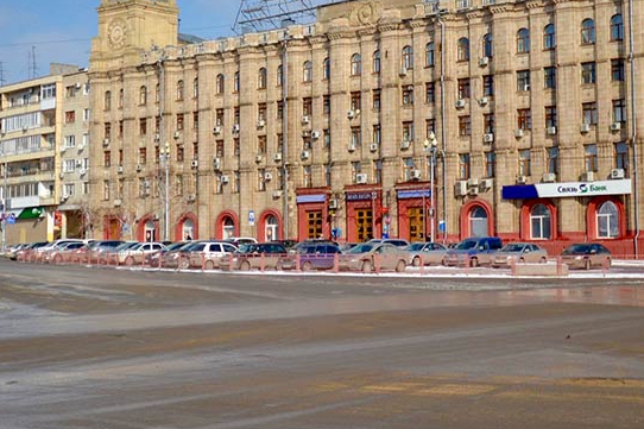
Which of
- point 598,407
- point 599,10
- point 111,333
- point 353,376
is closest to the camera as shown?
point 598,407

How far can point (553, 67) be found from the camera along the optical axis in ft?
204

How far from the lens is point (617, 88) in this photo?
59.9 m

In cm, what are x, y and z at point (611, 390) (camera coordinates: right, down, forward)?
(321, 194, 1146)

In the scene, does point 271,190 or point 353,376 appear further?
point 271,190

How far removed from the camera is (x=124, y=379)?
1264cm

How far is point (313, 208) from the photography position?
73631 mm

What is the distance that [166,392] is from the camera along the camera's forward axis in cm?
1156

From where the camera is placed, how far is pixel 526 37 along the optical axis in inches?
2504

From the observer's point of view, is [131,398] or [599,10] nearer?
[131,398]

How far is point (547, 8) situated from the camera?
2454 inches

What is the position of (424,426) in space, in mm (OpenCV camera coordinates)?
(936, 1923, 9429)

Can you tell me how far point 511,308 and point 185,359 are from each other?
38.7ft

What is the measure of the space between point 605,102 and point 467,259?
1683 cm

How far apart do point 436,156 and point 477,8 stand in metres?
9.97

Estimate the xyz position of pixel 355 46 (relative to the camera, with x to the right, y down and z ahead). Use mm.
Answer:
(2412, -11911, 71664)

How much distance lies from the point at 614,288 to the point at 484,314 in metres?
12.9

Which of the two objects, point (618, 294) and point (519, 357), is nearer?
point (519, 357)

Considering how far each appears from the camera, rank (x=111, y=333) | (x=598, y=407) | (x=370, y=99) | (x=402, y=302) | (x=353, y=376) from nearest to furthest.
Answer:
(x=598, y=407)
(x=353, y=376)
(x=111, y=333)
(x=402, y=302)
(x=370, y=99)

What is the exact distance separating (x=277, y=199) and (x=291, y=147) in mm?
4012

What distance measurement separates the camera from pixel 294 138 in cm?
7496

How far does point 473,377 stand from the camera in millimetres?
12602

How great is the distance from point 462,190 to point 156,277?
1049 inches
